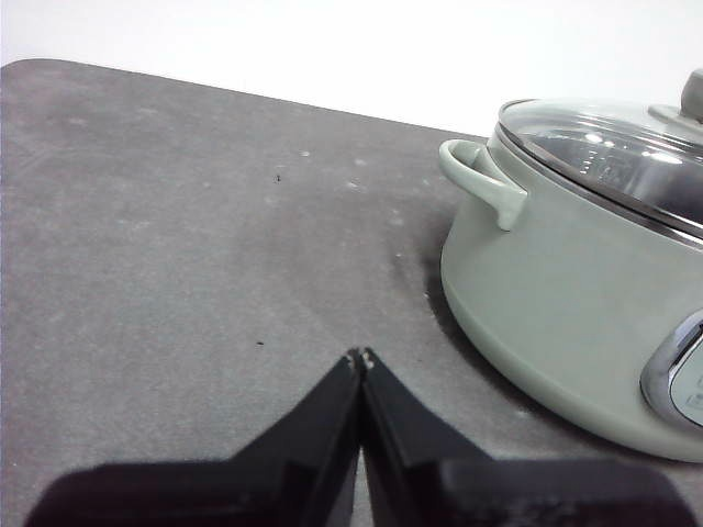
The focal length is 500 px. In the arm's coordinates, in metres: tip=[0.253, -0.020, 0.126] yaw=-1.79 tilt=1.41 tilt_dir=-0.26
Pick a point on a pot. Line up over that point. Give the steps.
Pot: pixel (572, 253)
Going straight down, the gripper lands: below the picture
Offset right in the picture ≈ 0.111 m
Offset up in the picture ≈ 0.119 m
Picture right, in the arm's axes = (cos(yaw), sin(yaw)) = (cos(-1.79), sin(-1.79)) = (-0.217, -0.976)
Picture up, in the arm's axes = (-sin(yaw), cos(yaw)) = (0.976, -0.217)
Move = offset right × picture right + offset up × picture up = 0.111 × (-0.217, -0.976) + 0.119 × (0.976, -0.217) = (0.092, -0.134) m
Goal = tip + move = (0.253, -0.020) + (0.092, -0.134) = (0.345, -0.154) m
Distance to move = √(0.092² + (-0.134)²) = 0.163 m
Lined up already (within 0.02 m)? 0.163 ≥ 0.02, so no
